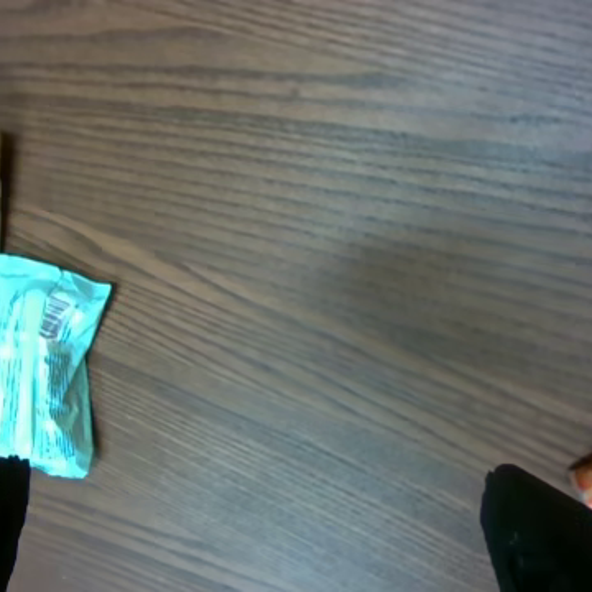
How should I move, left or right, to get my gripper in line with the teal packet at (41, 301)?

I'm going with left.

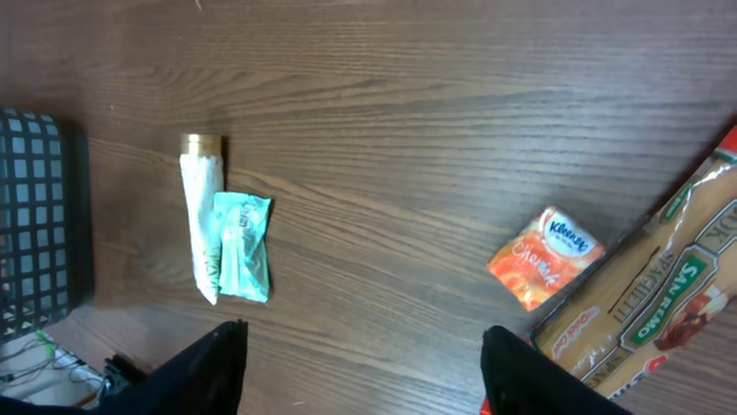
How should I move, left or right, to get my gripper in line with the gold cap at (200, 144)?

I'm going with left.

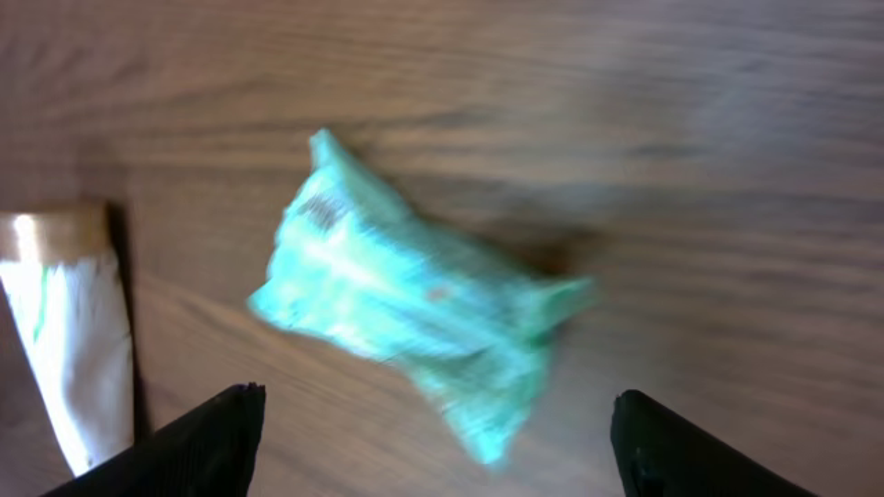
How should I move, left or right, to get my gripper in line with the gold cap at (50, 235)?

I'm going with left.

